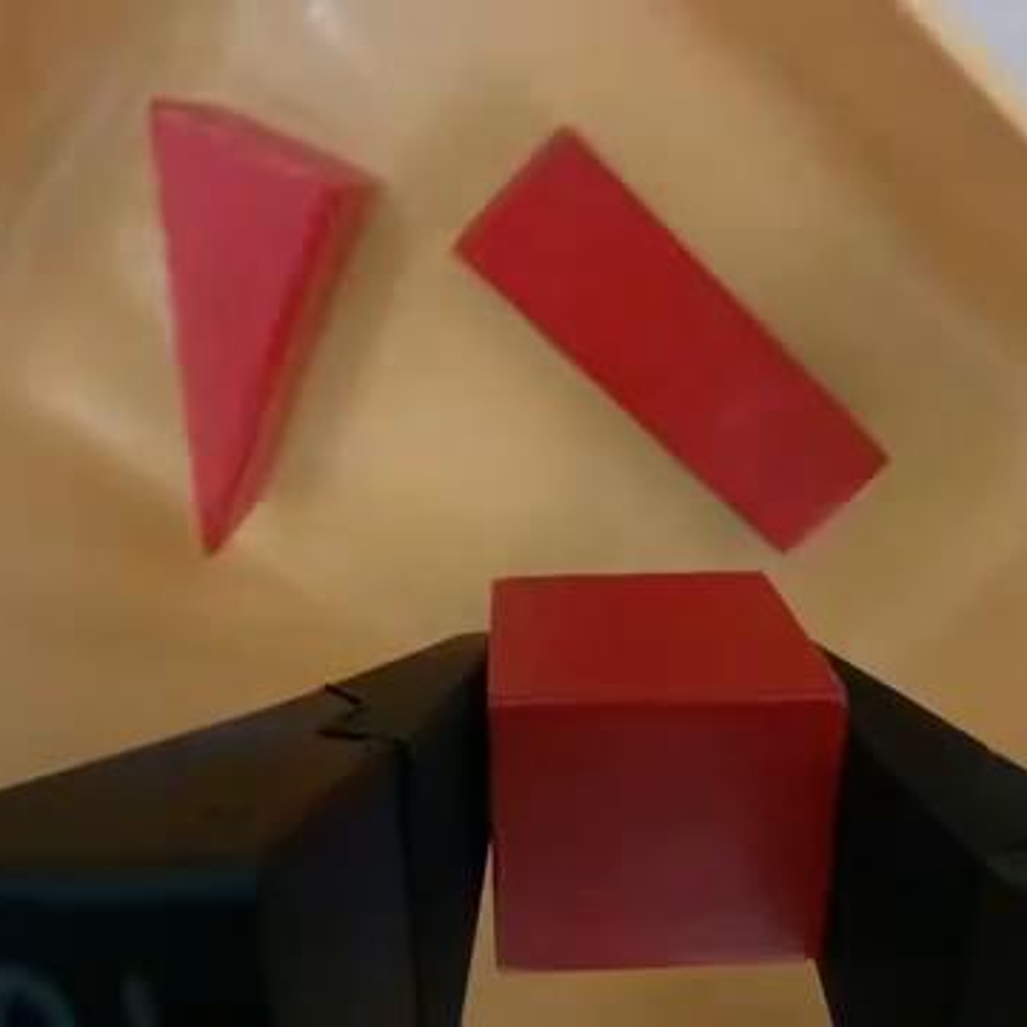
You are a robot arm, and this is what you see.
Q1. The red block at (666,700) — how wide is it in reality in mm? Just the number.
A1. 30

